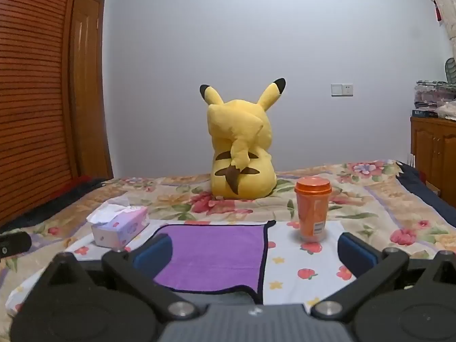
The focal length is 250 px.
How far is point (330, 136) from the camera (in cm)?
179.8
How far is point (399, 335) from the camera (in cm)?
4.1
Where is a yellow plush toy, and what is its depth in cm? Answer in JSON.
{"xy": [239, 125], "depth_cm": 80.5}
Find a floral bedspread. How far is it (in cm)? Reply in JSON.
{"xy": [370, 204], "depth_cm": 74.2}
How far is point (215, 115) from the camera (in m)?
0.824
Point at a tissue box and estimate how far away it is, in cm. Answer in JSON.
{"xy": [115, 234], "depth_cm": 51.0}
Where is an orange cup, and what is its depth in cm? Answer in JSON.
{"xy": [314, 190], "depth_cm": 50.3}
